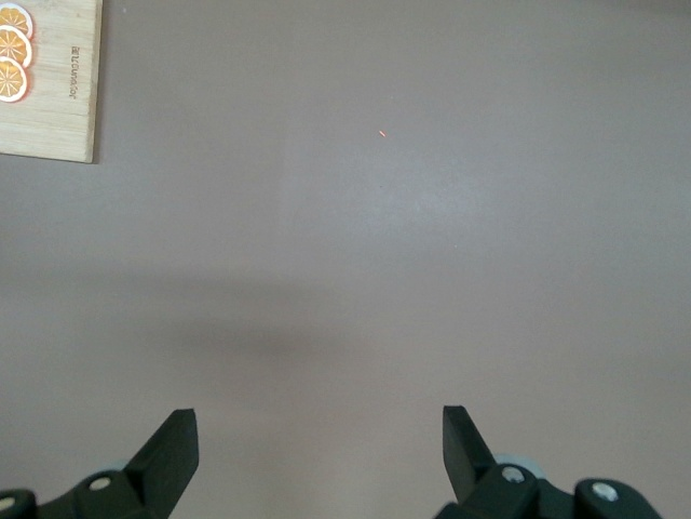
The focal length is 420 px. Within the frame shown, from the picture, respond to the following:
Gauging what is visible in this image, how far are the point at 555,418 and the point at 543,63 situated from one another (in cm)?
52.9

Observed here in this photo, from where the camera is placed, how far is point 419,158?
0.602 metres

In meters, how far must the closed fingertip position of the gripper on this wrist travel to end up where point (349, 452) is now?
0.530

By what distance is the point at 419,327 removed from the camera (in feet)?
2.046

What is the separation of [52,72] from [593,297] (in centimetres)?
83.5

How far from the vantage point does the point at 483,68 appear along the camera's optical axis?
0.592m

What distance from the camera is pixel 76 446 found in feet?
2.073

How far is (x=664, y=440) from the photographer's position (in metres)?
0.644

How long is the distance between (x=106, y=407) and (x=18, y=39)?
52.9 cm

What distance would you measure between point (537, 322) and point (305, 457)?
0.408 metres

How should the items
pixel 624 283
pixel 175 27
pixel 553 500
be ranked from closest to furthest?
pixel 553 500 → pixel 175 27 → pixel 624 283

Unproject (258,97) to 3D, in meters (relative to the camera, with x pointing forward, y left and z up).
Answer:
(0.591, 0.127, 0.232)

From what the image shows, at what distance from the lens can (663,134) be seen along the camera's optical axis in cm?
60.3

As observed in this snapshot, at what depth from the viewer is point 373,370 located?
0.628 metres

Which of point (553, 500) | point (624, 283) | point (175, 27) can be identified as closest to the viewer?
point (553, 500)

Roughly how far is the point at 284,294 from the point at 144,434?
0.306 metres

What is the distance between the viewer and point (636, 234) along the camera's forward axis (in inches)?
24.23

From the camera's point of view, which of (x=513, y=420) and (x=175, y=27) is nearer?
(x=175, y=27)

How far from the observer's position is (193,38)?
22.94 inches

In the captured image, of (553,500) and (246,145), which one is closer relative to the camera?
(553,500)

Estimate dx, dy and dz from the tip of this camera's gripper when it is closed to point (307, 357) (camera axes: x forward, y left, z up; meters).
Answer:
(0.461, 0.051, -0.084)

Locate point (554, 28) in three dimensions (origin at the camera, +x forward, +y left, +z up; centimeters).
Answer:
(58.8, -29.3, 33.0)

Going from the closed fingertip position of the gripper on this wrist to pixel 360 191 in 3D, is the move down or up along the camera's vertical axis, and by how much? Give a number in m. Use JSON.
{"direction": "up", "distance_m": 0.160}

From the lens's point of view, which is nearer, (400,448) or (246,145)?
(246,145)

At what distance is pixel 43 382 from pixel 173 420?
0.629m

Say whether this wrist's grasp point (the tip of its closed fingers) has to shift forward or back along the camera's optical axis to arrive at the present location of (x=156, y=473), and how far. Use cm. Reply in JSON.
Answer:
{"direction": "back", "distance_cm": 4.5}

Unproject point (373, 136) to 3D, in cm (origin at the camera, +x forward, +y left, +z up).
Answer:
(59.8, -3.6, 17.8)
